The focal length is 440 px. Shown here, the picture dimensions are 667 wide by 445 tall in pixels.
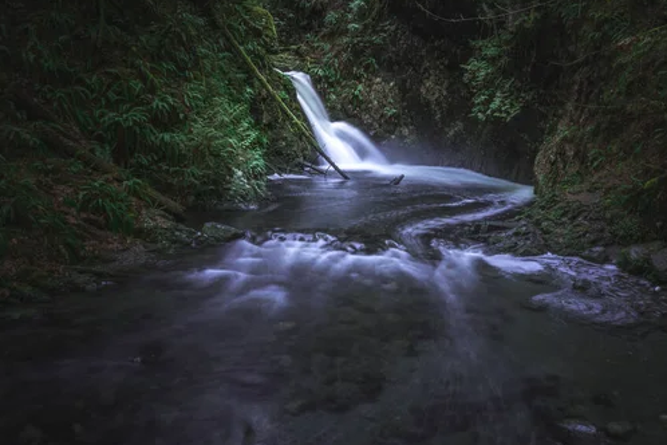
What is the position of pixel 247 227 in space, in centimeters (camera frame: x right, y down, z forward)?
(-125, 6, 650)

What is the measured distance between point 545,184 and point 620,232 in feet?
8.38

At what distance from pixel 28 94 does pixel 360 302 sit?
4.97 m

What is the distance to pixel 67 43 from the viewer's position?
650cm

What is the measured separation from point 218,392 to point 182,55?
24.0ft

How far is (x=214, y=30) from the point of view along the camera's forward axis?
10.4m

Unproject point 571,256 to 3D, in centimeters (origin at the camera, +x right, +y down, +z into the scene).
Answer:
(285, 41, 508)

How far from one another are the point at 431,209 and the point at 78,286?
5.51 meters

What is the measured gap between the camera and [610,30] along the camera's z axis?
6455mm

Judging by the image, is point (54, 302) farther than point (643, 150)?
No

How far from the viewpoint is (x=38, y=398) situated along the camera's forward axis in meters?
2.65

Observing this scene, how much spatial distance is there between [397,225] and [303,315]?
320 centimetres

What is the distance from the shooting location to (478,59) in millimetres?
11153

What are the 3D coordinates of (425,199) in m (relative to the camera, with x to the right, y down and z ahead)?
(1.84, -0.47, 8.62)

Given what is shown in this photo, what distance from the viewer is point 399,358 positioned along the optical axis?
10.4ft

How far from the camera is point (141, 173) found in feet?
21.3

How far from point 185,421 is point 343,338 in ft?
4.33

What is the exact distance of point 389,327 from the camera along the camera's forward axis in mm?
3643

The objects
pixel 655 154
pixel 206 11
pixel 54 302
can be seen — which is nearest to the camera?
pixel 54 302

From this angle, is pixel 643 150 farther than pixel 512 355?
Yes

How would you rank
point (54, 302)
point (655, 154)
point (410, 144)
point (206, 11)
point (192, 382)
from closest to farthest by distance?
point (192, 382) < point (54, 302) < point (655, 154) < point (206, 11) < point (410, 144)

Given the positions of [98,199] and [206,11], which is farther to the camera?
[206,11]

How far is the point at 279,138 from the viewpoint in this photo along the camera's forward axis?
35.5 feet
